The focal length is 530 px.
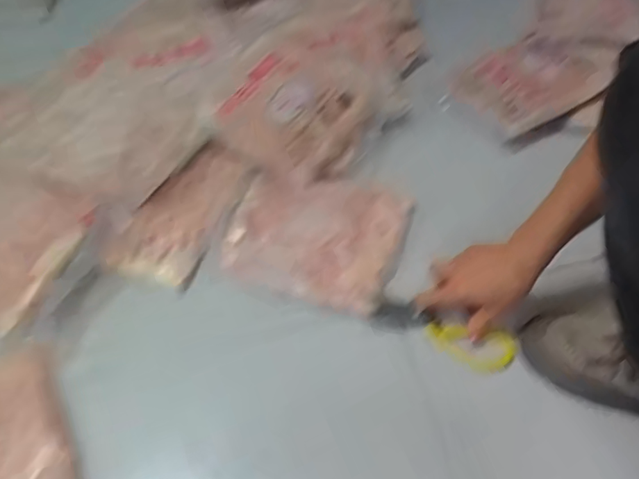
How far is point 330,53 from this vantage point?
1108 millimetres

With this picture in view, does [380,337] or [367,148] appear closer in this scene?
[380,337]

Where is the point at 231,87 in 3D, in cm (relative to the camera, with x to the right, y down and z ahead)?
(-15.8, -27.4, 95.1)

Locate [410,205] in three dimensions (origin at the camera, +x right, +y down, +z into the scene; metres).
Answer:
(0.142, -0.052, 0.822)

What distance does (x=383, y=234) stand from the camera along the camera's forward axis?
778mm

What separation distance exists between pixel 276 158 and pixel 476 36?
0.638 m

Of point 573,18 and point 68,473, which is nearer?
point 68,473

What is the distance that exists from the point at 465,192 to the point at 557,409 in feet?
1.153

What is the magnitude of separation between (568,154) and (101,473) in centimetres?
81.4

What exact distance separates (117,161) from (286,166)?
0.256 meters

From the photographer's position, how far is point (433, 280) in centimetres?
69.9

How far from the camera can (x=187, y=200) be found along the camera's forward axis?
817 millimetres

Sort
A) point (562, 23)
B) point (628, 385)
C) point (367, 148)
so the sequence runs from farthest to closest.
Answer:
1. point (562, 23)
2. point (367, 148)
3. point (628, 385)

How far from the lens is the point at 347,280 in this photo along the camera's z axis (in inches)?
28.29

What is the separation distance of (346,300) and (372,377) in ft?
0.353

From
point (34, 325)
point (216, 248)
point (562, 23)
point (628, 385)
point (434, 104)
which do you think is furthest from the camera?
point (562, 23)

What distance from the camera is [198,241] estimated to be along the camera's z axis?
78.6 centimetres

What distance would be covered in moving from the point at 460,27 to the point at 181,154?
71.7 cm

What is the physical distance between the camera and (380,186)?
33.04 inches

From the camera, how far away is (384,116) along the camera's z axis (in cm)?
92.1

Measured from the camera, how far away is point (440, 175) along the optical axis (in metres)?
0.874

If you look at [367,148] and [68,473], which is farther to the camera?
[367,148]

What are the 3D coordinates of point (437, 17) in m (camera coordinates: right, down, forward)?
(0.255, -0.482, 1.143)
